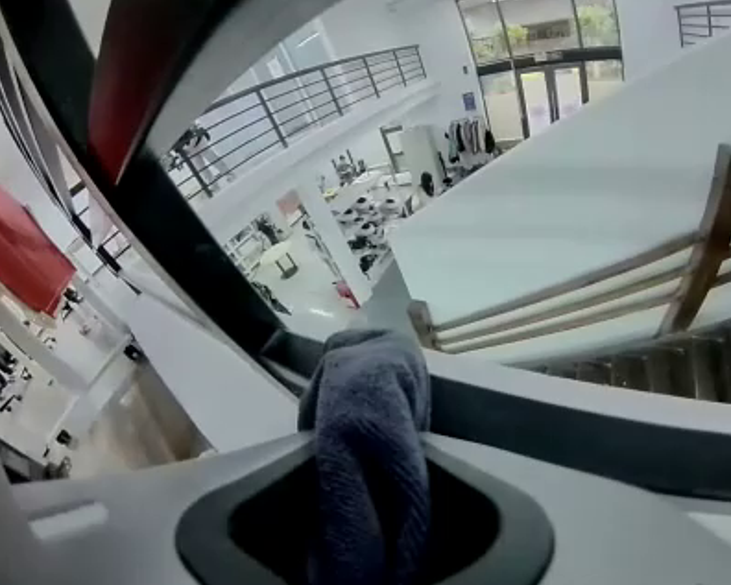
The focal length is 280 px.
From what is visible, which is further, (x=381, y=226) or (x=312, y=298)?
(x=312, y=298)

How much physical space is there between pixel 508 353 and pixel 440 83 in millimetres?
6925

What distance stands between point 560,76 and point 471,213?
256.19 inches

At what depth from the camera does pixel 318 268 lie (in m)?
6.991

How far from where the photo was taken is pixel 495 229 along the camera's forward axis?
1.647m

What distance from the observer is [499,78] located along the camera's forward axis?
5380mm

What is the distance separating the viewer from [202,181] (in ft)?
8.703

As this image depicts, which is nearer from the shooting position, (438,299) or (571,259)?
(571,259)

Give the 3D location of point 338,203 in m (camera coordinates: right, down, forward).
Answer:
(-0.453, -1.490, 4.576)

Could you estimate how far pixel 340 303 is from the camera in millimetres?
5570

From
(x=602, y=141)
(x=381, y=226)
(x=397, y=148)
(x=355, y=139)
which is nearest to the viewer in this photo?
(x=602, y=141)

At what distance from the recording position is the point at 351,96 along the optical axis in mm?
4370

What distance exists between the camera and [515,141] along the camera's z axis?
6.264 m

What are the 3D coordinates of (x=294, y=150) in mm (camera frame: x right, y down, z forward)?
(-917, -1820, 3325)

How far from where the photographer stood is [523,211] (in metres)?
1.457

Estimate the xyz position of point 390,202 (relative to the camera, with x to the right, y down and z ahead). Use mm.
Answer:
(489, -1802, 5397)

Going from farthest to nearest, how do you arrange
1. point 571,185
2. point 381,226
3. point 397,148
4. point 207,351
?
point 397,148 → point 381,226 → point 571,185 → point 207,351

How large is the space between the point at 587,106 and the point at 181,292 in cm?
159.7

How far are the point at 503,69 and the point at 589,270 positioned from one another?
6670mm

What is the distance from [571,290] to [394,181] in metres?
4.537

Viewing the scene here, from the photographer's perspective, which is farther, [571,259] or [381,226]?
[381,226]

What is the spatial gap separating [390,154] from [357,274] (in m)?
5.725

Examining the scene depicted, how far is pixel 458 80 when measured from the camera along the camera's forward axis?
5749mm
